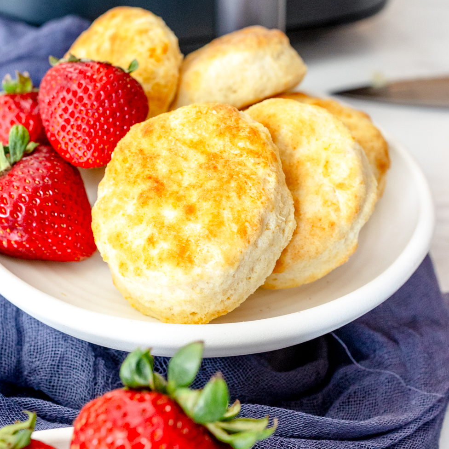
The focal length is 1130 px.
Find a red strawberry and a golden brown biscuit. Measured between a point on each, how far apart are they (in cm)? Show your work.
Red strawberry: pixel (32, 203), depth ~ 38.9 cm
Golden brown biscuit: pixel (193, 213), depth ~ 35.7 cm
Difference across the image ~ 5.5 cm
Depth difference = 38.9 - 35.7 = 3.2 cm
Straight-line distance = sqrt(difference across the image**2 + depth difference**2) = sqrt(5.5**2 + 3.2**2) = 6.4 cm
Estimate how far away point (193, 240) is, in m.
0.352
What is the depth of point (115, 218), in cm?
36.7
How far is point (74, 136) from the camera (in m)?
0.406
